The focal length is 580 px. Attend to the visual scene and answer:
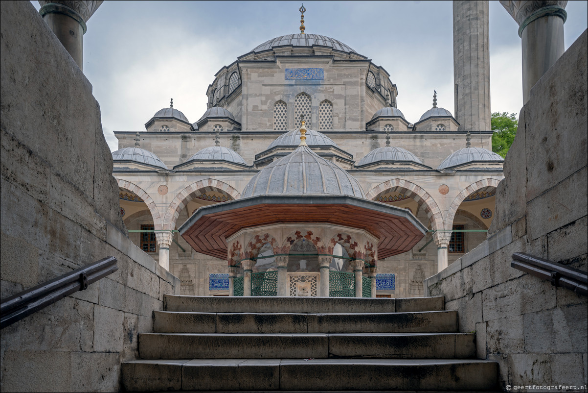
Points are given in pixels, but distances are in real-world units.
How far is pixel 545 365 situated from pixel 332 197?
5944 millimetres

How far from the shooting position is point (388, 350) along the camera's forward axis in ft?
14.8

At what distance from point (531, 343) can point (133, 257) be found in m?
2.97

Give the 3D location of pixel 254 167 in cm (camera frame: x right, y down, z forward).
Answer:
(-144, -105, 2117)

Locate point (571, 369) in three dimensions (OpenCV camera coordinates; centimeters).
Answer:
(150, 93, 313)

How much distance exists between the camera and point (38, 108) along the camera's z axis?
3.01m

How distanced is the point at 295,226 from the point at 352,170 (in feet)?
34.9

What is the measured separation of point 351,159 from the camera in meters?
22.2

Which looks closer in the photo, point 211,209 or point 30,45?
point 30,45

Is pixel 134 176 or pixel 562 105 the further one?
pixel 134 176

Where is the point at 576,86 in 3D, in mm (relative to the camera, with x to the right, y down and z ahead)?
(1552, -601, 3180)

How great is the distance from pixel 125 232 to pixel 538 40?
159 inches

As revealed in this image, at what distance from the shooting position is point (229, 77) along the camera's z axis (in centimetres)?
3009

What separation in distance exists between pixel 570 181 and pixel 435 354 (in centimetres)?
190

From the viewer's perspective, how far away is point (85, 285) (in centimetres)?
327

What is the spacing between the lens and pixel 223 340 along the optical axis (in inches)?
177

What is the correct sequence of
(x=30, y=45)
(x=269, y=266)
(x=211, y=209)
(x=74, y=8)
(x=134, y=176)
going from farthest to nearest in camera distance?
(x=134, y=176) > (x=269, y=266) > (x=211, y=209) > (x=74, y=8) > (x=30, y=45)

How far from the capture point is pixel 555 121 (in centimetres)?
345

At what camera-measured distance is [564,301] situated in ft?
10.6

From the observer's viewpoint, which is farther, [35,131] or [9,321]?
[35,131]

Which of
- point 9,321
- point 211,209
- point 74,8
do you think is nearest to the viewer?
point 9,321

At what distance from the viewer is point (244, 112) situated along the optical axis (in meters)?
26.3

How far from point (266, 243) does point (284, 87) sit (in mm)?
17060
